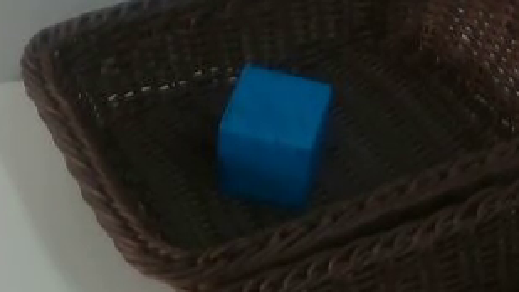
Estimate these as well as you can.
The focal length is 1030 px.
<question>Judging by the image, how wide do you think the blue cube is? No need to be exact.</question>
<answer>5 cm.</answer>
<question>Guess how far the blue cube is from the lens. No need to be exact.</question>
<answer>52 cm.</answer>
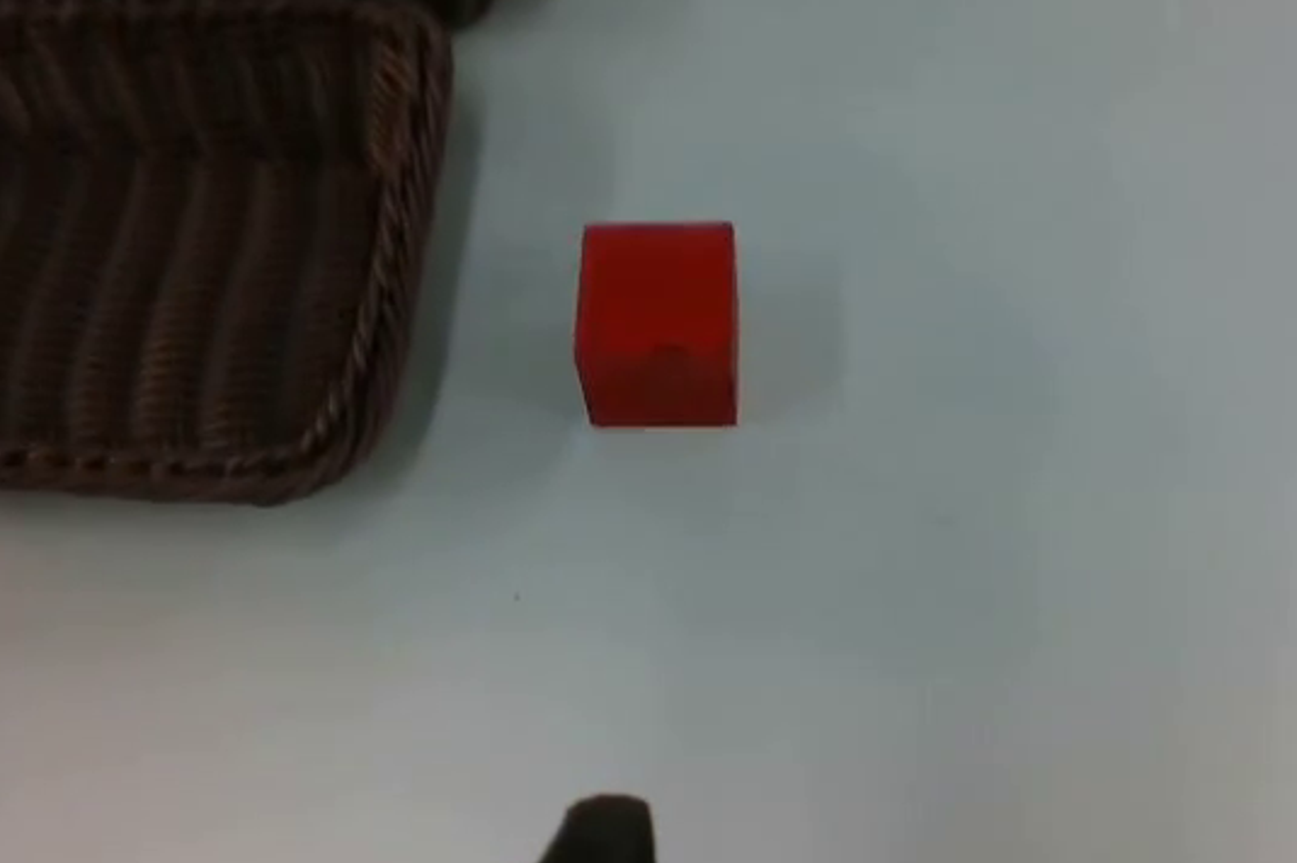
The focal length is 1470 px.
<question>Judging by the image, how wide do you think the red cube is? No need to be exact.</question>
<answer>5 cm.</answer>
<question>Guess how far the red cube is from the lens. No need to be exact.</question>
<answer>45 cm.</answer>
